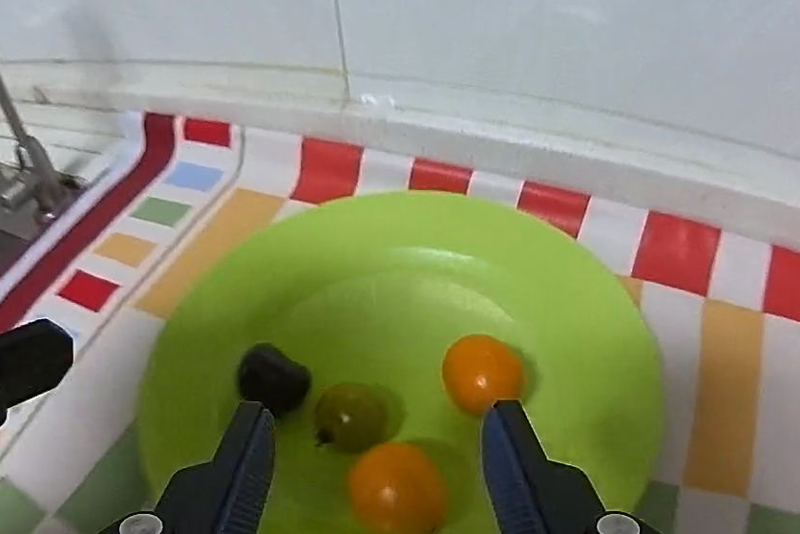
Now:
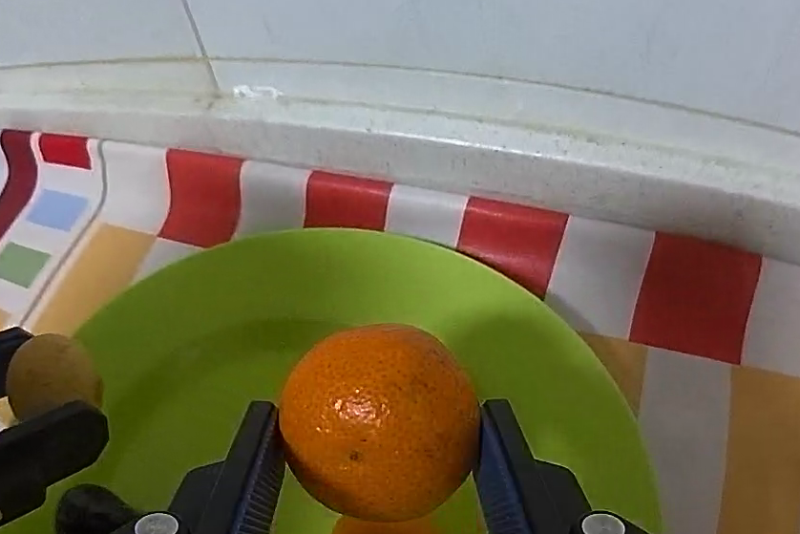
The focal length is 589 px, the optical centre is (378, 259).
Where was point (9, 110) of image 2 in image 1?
[152, 96]
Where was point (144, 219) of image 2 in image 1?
[277, 186]
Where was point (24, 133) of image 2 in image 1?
[167, 116]
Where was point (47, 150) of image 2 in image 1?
[189, 131]
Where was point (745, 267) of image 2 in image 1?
[713, 237]
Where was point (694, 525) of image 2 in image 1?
[682, 391]
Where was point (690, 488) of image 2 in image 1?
[678, 368]
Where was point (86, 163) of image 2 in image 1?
[226, 143]
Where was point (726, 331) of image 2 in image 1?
[701, 277]
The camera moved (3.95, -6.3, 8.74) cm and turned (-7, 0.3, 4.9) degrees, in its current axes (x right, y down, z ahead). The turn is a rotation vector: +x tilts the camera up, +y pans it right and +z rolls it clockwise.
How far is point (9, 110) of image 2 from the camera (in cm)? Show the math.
Same point in image 1: (152, 96)
Lens distortion: too large to triangulate
Estimated depth ≈ 28.2 cm
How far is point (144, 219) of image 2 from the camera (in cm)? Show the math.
Same point in image 1: (277, 186)
Lens distortion: too large to triangulate
Estimated depth ≈ 26.2 cm
